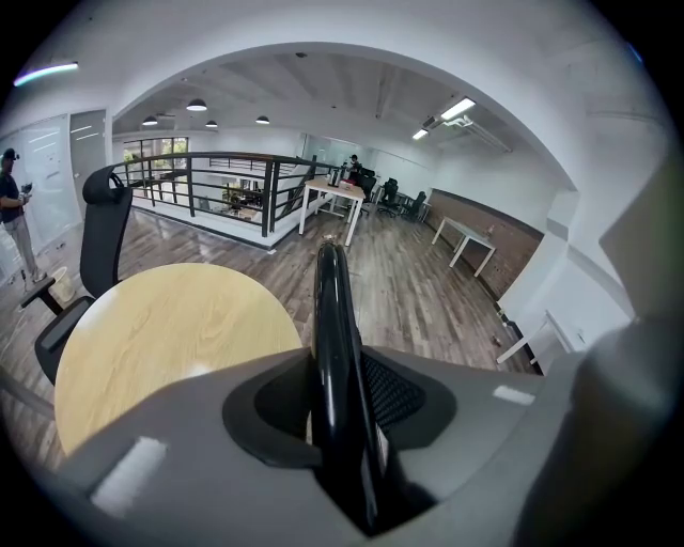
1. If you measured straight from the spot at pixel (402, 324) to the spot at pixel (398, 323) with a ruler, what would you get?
0.04 m
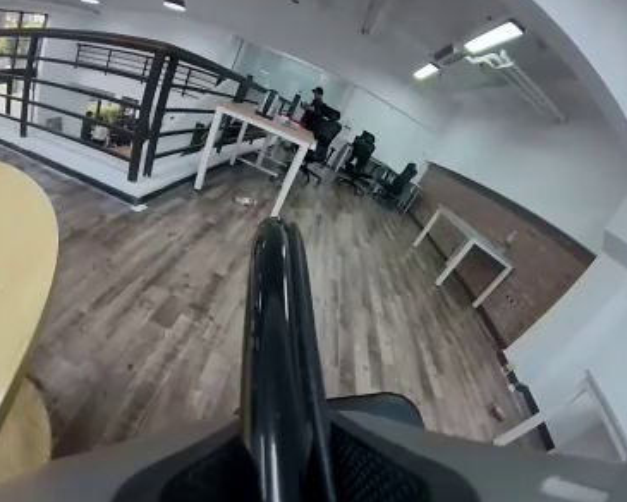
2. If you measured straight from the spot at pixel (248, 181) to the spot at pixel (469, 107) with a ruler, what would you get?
5.61 m
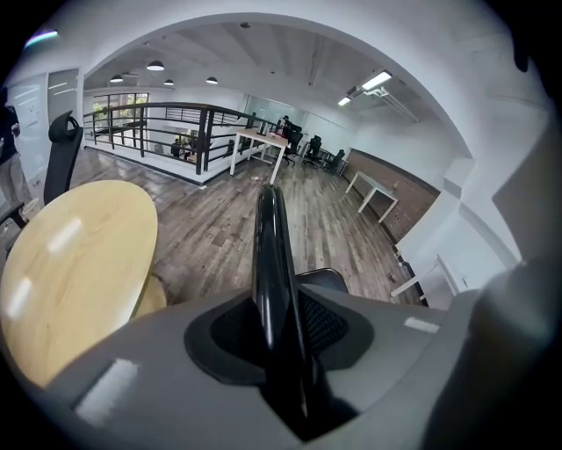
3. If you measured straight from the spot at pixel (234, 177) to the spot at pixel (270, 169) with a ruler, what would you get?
1.14 m
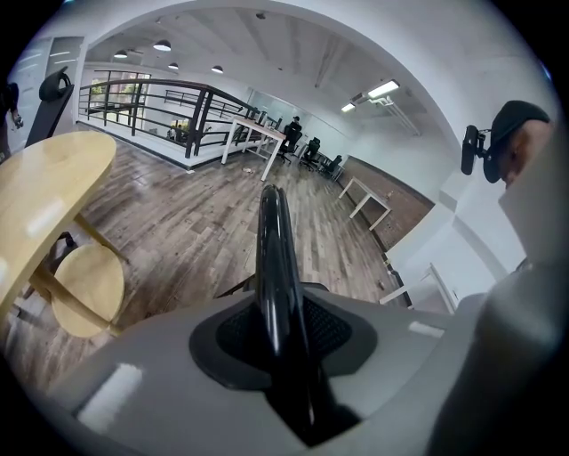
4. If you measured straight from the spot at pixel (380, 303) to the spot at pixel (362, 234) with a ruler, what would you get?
1.54 m
